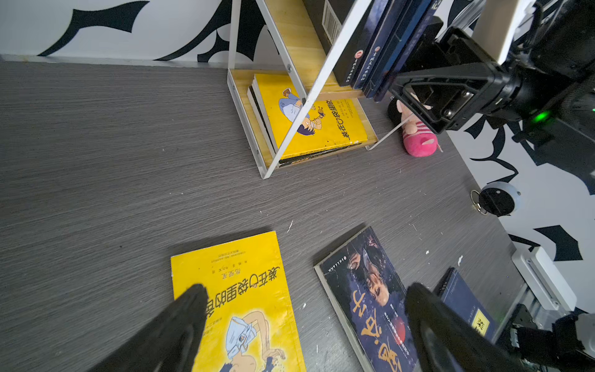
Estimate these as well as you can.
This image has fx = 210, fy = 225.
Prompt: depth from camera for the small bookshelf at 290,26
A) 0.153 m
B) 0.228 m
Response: B

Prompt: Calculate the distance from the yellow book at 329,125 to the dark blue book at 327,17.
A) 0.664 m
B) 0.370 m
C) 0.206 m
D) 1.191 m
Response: C

